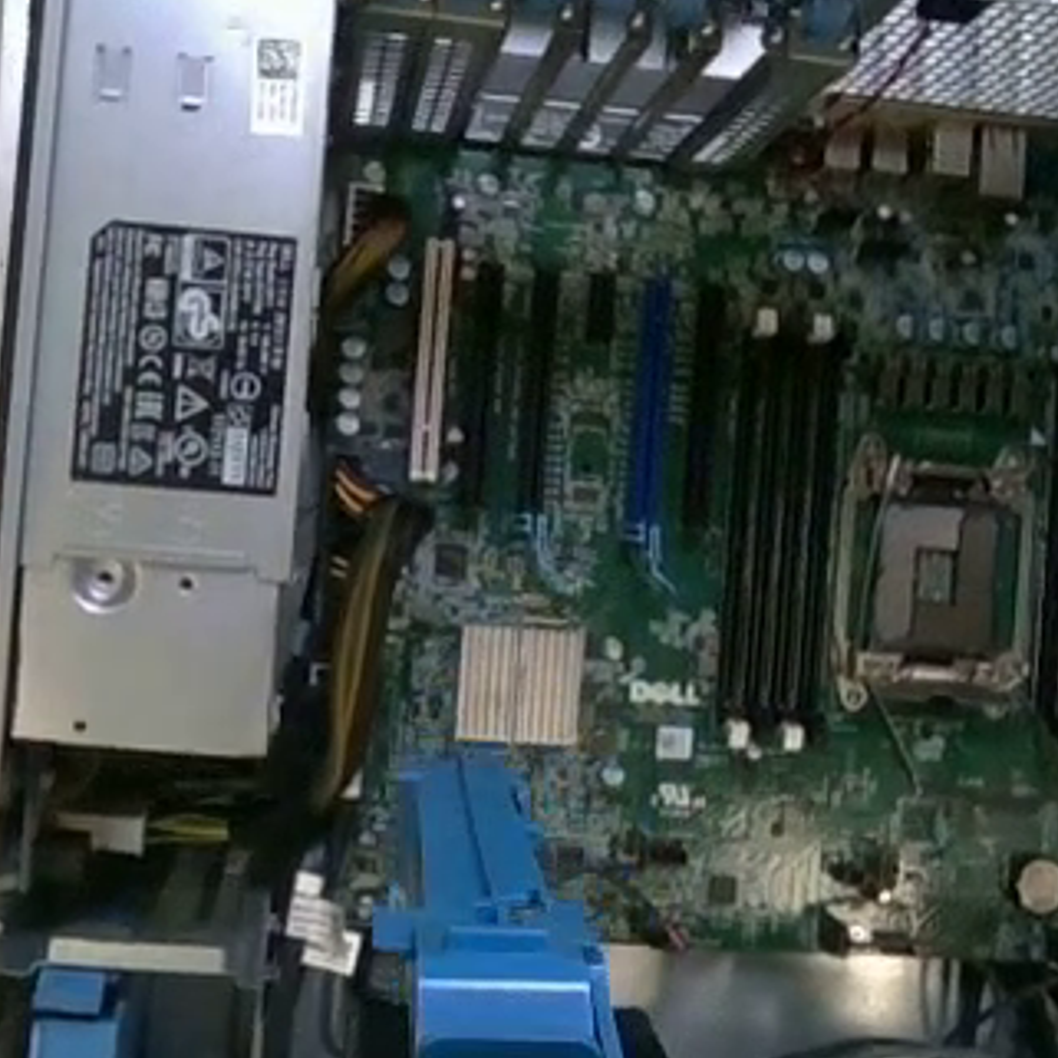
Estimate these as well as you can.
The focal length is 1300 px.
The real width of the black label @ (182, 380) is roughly 4.9 cm.
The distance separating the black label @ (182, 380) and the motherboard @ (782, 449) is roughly 25.4 cm.
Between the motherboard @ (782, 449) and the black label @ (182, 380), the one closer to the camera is the black label.
